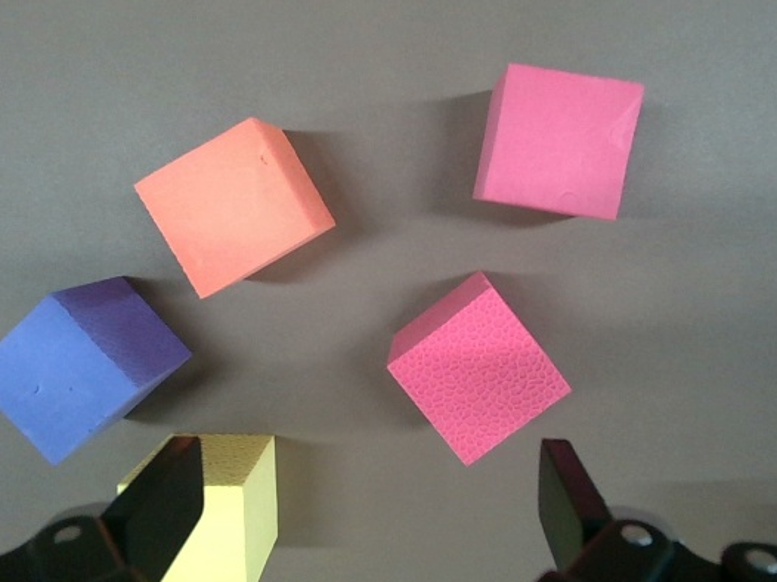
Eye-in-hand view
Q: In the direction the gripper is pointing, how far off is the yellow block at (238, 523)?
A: 3.8 in ahead.
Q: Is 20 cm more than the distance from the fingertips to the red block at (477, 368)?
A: Yes.
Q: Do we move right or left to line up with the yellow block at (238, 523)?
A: Easy: left.
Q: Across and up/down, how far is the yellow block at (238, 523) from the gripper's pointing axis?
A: Move the gripper 2.7 in left and 2.9 in down.
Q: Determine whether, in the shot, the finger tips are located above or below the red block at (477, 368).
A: The finger tips appear below the red block at (477, 368) in the shot.
